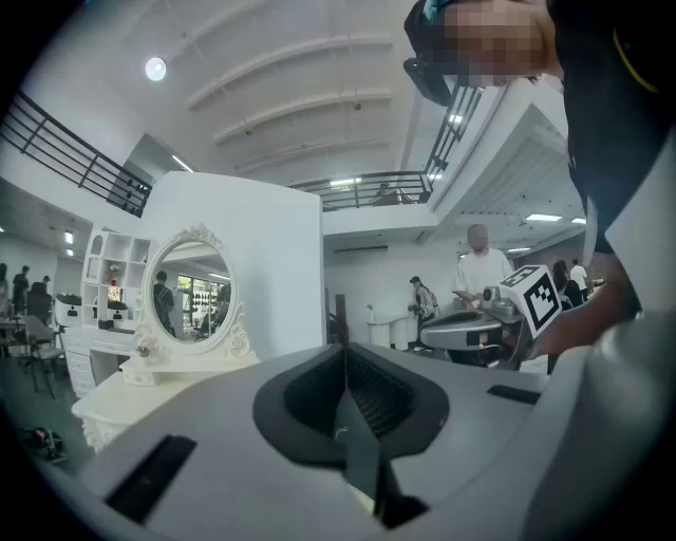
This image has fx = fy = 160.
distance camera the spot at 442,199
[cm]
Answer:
Depth: 218 cm.
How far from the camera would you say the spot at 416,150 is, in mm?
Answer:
The spot at 416,150 sits about 3334 mm away.
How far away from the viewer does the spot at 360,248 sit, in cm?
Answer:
Close to 348 cm.
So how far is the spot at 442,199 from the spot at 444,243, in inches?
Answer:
Straight line: 81 in.
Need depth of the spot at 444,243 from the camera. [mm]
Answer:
The spot at 444,243 sits about 3807 mm away.
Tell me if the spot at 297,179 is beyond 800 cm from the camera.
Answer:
no
